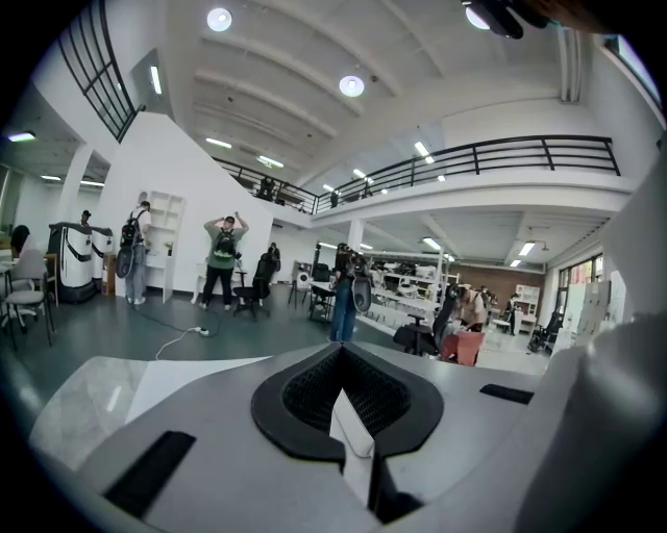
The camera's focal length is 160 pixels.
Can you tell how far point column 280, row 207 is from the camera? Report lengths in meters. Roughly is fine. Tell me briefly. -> 4.8 m, roughly.
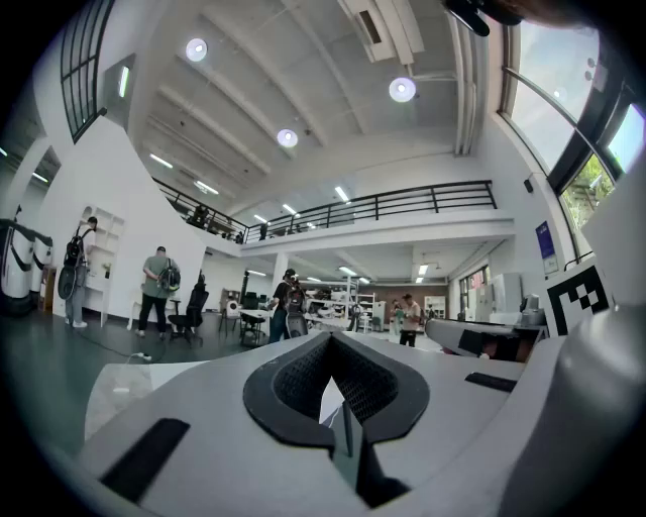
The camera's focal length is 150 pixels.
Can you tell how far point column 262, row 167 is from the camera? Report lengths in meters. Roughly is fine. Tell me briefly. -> 5.3 m, roughly.
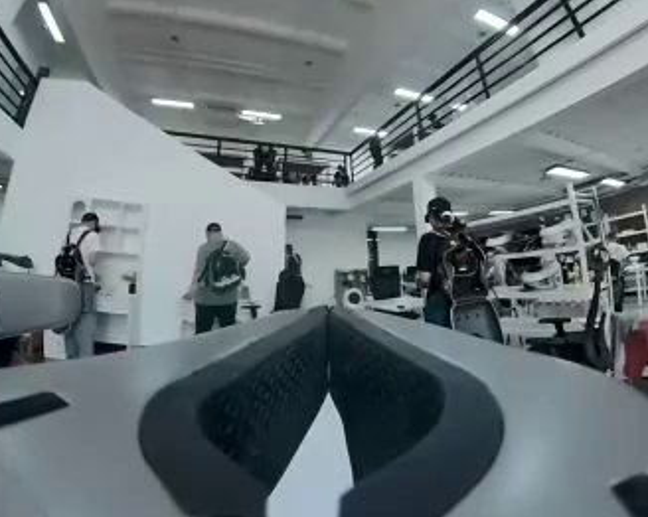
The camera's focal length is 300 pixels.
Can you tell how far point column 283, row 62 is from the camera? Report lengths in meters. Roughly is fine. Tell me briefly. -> 5.9 m, roughly.
